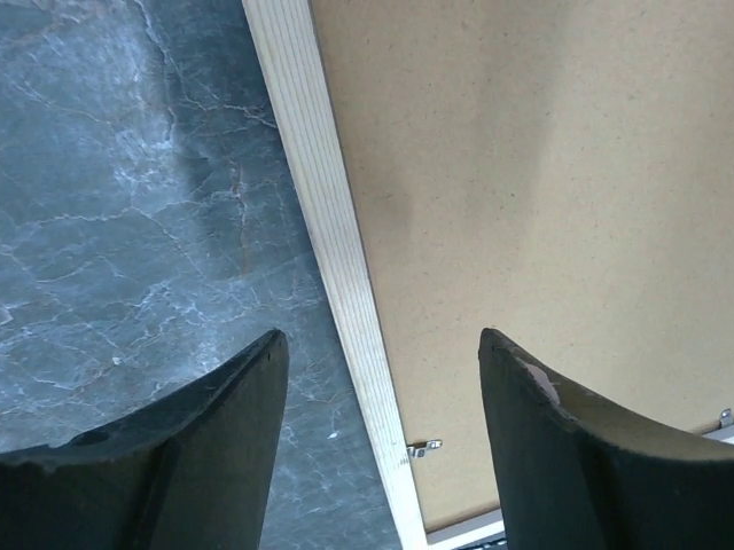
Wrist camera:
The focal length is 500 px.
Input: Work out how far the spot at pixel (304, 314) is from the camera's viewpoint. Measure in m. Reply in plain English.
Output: The spot at pixel (304, 314) appears at a camera distance of 0.198m.
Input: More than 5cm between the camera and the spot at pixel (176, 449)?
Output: yes
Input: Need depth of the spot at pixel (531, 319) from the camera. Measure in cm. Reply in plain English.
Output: The range from the camera to the spot at pixel (531, 319) is 21.5cm.
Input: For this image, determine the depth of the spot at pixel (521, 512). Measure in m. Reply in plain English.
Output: The spot at pixel (521, 512) lies at roughly 0.098m from the camera.
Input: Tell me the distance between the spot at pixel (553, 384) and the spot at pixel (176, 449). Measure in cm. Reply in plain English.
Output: As the crow flies, the spot at pixel (553, 384) to the spot at pixel (176, 449) is 6.8cm.
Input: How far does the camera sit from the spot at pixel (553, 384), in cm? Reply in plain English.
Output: Seen from the camera, the spot at pixel (553, 384) lies at a depth of 9.6cm.
